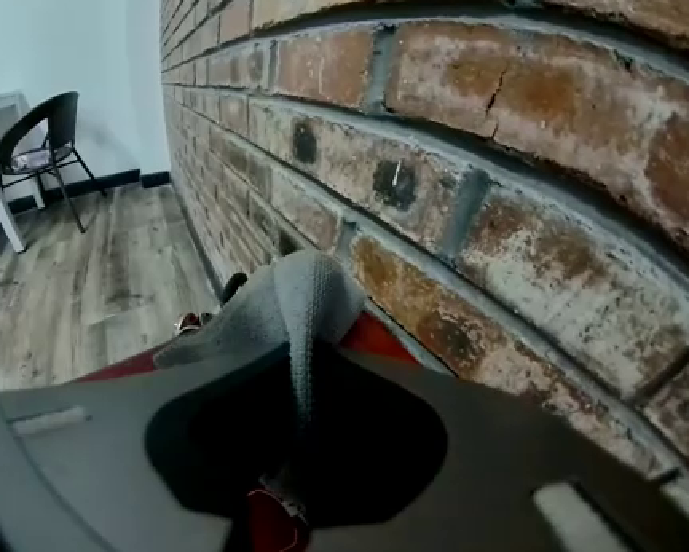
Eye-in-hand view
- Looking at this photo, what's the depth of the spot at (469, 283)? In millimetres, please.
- That's 114 mm.
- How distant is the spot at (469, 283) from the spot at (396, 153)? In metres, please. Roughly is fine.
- The distance is about 0.07 m.
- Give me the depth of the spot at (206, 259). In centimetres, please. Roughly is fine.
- Somewhere near 79 cm.
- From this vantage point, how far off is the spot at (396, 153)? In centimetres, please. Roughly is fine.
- Roughly 11 cm from the viewpoint.
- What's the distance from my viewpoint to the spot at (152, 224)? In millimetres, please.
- Looks like 948 mm.
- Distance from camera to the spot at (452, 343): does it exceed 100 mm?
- Yes
